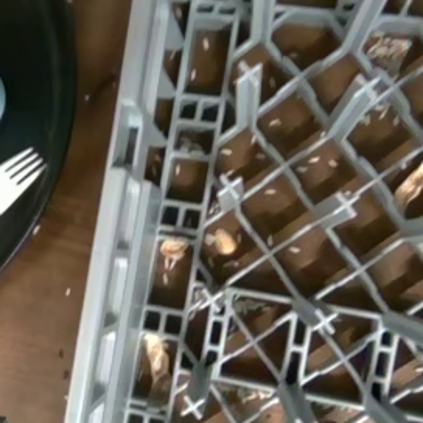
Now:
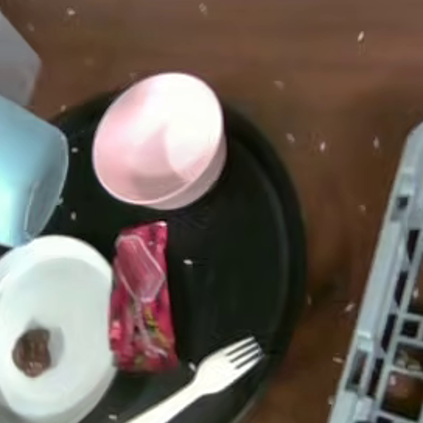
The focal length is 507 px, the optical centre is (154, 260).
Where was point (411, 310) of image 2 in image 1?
[188, 90]
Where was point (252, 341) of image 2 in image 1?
[31, 152]
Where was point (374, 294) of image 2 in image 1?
[134, 57]
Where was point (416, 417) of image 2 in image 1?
[199, 200]
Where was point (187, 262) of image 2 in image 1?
out of view
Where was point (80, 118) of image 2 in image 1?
out of view
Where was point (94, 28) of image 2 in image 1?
out of view
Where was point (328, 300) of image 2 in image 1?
[108, 95]
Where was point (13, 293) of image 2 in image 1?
out of view
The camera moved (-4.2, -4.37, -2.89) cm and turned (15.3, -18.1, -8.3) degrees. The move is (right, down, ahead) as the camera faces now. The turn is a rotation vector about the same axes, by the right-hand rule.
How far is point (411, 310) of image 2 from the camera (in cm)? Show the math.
Match in image 1: (188, 90)
Lens distortion: small
With the camera's turn undone = (188, 90) rotated by (-15.3, 18.1, 8.3) degrees = (368, 243)
Parallax in y = 243 − 310 = -67 px
Pixels from centre = 243 − 260 = -17 px
Depth = (focal length × move down − pixels from centre × move ahead) / parallax = (507 × (-4.37) − (-17) × (-2.89)) / (-67) = (-2215.59 − 49.13) / (-67) = -2264.72 / (-67) = 33.8 cm
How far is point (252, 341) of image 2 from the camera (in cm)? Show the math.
Match in image 1: (31, 152)
Lens distortion: small
With the camera's turn undone = (31, 152) rotated by (-15.3, 18.1, 8.3) degrees = (201, 286)
Parallax in y = 286 − 341 = -55 px
Pixels from centre = 286 − 260 = 26 px
Depth = (focal length × move down − pixels from centre × move ahead) / parallax = (507 × (-4.37) − 26 × (-2.89)) / (-55) = (-2215.59 − (-75.14)) / (-55) = -2140.45 / (-55) = 38.9 cm
